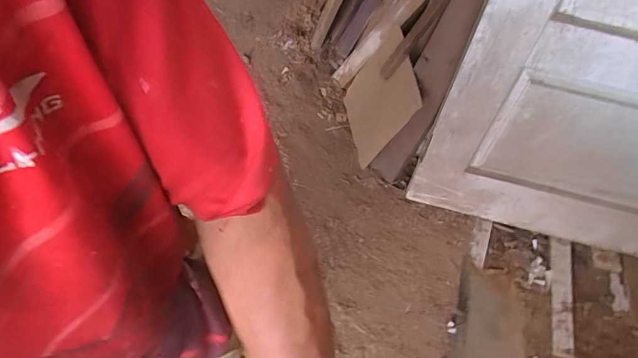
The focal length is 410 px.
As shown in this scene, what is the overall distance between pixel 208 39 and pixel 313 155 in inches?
48.81

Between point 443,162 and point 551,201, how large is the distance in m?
0.348

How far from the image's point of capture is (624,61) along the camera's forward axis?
32.47 inches

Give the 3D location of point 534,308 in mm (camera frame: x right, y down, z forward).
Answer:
(646, 389, 1202)

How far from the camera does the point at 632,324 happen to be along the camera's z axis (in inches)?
46.37

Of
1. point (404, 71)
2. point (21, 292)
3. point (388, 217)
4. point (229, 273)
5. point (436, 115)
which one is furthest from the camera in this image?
point (388, 217)

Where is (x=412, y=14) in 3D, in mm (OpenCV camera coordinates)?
(310, -543, 1311)

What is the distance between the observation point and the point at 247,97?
0.263 m

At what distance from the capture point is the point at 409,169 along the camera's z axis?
4.582 feet

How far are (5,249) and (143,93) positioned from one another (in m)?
0.089

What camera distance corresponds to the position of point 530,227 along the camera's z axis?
50.48 inches

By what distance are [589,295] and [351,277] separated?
733mm

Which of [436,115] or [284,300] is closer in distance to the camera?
[284,300]

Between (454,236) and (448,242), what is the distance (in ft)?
0.106

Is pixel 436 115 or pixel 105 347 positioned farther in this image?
pixel 436 115

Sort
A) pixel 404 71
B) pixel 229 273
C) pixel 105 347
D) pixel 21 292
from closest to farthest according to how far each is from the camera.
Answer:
pixel 21 292
pixel 105 347
pixel 229 273
pixel 404 71

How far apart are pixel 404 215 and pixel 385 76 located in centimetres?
45.9

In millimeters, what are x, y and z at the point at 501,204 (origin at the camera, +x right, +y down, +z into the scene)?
(572, 78, 1250)

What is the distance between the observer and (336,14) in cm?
162.3

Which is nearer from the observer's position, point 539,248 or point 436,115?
point 436,115

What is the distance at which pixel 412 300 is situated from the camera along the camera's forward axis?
122.2 centimetres

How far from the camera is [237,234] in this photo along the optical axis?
0.967ft

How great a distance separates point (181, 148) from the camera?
24.5 centimetres
